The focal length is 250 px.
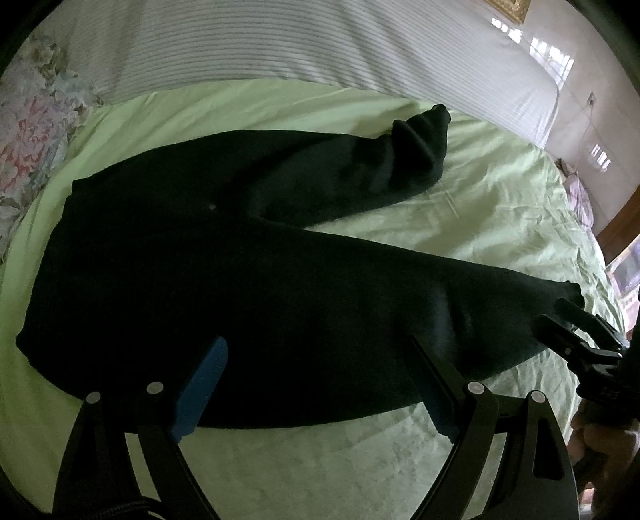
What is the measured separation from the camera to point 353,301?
0.639 feet

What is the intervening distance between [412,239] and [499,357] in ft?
0.55

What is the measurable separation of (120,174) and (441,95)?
2.157ft

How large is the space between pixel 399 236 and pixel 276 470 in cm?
26.4

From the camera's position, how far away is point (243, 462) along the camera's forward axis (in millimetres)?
145

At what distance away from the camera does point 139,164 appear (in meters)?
0.24

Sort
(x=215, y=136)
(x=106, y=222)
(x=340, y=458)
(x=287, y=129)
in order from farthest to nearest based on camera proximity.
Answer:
(x=287, y=129) → (x=215, y=136) → (x=106, y=222) → (x=340, y=458)

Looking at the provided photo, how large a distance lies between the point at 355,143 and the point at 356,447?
365 millimetres

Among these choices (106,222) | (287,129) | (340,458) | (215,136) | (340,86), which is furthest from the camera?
(340,86)

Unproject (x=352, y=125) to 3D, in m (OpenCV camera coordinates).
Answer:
(0.064, -0.241, 0.364)

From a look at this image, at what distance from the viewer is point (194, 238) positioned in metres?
0.20

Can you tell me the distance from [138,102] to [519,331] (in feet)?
2.31

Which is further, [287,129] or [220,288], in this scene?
[287,129]

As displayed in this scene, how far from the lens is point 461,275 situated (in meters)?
0.22

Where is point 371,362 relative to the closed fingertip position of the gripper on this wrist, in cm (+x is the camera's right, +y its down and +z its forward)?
(4.4, 3.6, 4.4)

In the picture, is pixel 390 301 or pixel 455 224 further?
pixel 455 224

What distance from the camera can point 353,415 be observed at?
0.543 feet

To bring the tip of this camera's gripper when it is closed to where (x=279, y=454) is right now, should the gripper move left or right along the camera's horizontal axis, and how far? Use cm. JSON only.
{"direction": "left", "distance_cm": 2.7}

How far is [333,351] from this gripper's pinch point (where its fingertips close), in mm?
52

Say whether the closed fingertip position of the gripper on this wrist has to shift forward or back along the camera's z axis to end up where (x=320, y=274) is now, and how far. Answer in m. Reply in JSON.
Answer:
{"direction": "forward", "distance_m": 0.070}

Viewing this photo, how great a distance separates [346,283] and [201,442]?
18.1 cm

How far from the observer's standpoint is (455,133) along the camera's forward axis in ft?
1.38

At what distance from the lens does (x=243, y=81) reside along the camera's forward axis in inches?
13.66

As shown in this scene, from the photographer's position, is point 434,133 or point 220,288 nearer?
point 220,288

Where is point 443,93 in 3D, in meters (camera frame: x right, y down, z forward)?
(0.311, -0.423, 0.422)

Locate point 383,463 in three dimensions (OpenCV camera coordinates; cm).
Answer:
(5.8, 16.2, 15.3)

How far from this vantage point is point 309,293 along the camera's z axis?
0.19m
